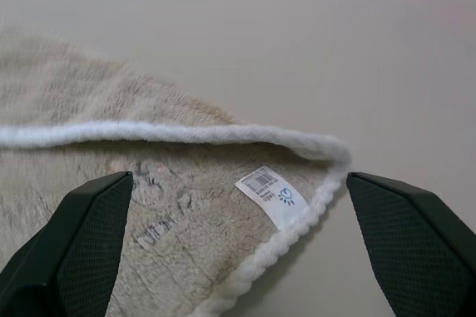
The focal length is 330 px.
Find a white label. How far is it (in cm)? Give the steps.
Position in the image: (265, 187)
Edge pixels: (251, 173), (296, 219)
Size in pixels = √((296 - 251)² + (219 - 173)²) = 64 px
Physical size ≈ 3.3 cm
Depth = focal length · physical size / size in pixels = 330 · 3.3 / 64 = 17.0 cm
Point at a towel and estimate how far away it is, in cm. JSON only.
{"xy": [46, 116], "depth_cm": 18.4}
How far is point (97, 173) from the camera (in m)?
0.171
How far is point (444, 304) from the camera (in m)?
0.062
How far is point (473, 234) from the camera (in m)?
0.064
